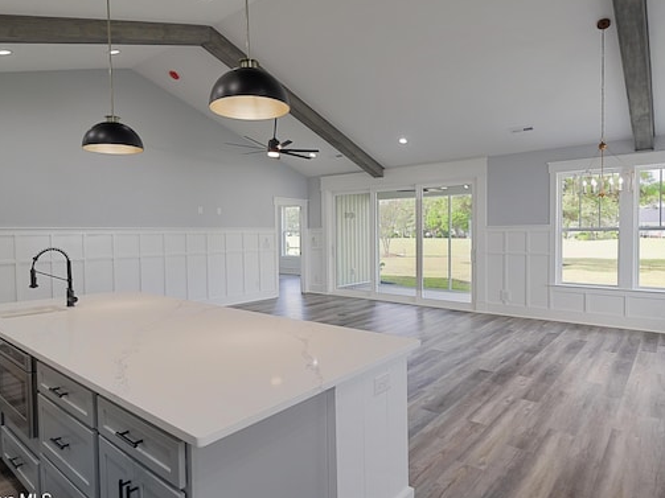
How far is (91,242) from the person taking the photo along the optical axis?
645cm

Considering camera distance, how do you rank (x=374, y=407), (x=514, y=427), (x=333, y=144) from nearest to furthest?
1. (x=374, y=407)
2. (x=514, y=427)
3. (x=333, y=144)

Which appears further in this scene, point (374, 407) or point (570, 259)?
point (570, 259)

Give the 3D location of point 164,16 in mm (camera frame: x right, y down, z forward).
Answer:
(-1783, -2487, 4564)

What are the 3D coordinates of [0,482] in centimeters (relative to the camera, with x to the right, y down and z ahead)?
(-192, 136, 257)

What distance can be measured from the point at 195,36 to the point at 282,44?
1.03m

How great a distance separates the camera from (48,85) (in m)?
5.92

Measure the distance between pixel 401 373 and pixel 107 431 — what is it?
1.18 metres

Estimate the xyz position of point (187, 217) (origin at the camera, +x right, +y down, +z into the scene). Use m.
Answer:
(-2.55, -0.56, 7.58)

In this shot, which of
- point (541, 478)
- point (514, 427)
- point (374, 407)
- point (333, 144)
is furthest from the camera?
point (333, 144)

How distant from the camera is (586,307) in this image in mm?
6124

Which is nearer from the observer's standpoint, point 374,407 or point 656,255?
point 374,407

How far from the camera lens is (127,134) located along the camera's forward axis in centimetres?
281

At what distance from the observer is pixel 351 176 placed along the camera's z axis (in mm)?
8933

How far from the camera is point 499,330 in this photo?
584cm

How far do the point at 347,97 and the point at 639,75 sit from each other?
3.56 m

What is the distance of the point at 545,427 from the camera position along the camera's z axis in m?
3.01

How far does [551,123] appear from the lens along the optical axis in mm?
5666

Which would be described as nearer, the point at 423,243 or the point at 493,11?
the point at 493,11

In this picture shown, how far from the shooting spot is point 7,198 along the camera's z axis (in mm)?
5671

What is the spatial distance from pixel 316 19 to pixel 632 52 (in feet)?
10.6

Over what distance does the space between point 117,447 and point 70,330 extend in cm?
108

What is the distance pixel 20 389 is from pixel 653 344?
20.5ft
